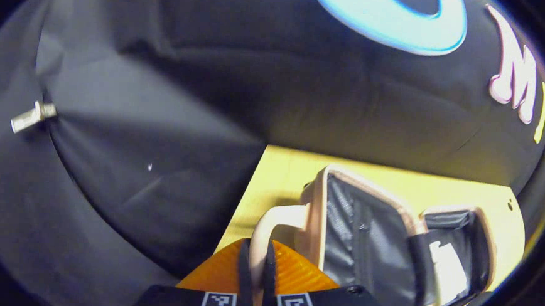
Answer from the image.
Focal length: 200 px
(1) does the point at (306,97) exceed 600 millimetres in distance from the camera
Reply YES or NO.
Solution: NO.
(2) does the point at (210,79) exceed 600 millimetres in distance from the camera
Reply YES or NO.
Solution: NO.
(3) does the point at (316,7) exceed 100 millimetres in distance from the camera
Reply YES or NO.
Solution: YES.
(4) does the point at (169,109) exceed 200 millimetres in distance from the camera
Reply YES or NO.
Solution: YES.
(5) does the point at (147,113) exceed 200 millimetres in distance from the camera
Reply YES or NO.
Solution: YES.
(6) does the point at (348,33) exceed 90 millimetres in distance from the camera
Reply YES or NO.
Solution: YES.
